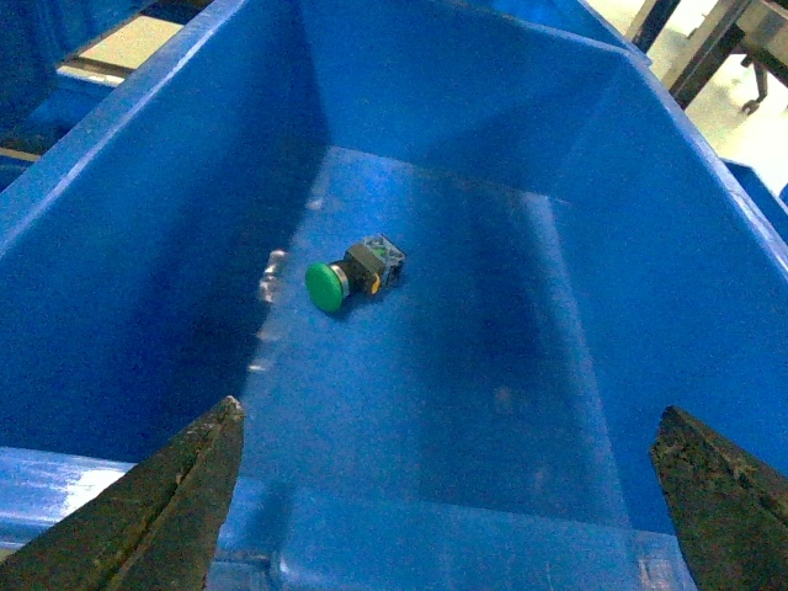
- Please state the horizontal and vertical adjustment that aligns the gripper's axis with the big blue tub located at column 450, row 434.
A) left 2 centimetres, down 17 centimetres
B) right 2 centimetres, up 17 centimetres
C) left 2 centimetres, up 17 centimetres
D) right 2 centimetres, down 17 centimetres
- D) right 2 centimetres, down 17 centimetres
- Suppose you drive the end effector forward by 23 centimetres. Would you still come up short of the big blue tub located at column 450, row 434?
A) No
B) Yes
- A) No
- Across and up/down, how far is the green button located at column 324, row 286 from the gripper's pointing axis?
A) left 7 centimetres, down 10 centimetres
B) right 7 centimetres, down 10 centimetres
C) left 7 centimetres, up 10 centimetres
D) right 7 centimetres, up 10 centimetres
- A) left 7 centimetres, down 10 centimetres
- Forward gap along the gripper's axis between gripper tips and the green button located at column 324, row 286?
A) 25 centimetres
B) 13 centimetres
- A) 25 centimetres
